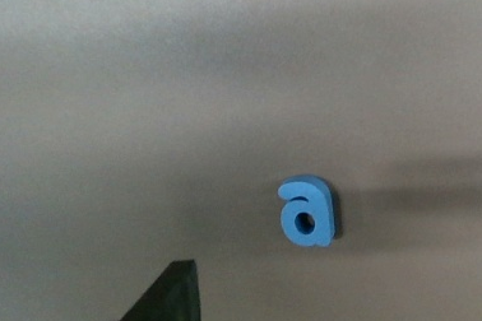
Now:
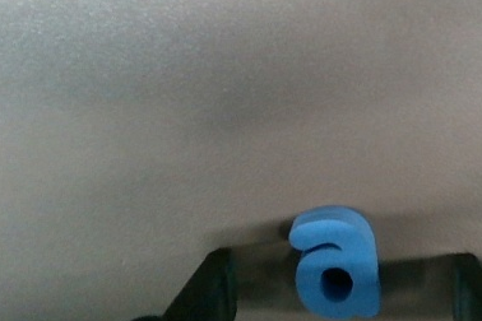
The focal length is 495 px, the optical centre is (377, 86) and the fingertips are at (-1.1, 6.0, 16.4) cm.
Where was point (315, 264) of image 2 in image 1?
[292, 209]
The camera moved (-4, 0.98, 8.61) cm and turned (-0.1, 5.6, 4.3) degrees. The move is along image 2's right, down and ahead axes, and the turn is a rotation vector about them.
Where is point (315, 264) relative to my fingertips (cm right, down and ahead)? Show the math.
In image 1: (292, 209)
Lens distortion: small
Without the rotation = (292, 209) rotated by (0.1, -5.6, -4.3) degrees = (251, 219)
Shift in x = 251 - 315 = -64 px
Pixels from centre = 251 - 377 = -126 px
Depth = (focal length * move right - pixels from centre * move ahead) / shift = (495 * (-4) - (-126) * 8.61) / (-64) = (-1980 - (-1084.86)) / (-64) = -895.14 / (-64) = 14.0 cm
Right of the camera = (x - centre x) * depth / focal length = (315 - 377) * 14.0 / 495 = -1.8 cm
Down from the camera = (y - centre y) * depth / focal length = (264 - 86) * 14.0 / 495 = 5.0 cm
From the fingertips = (right, down, depth) - fingertips = (-1.8, 5.0, 14.0) - (-1.1, 6.0, 16.4) = (-0.7, -1.0, -2.4) cm
Would closing now pinch that exact spot? maybe
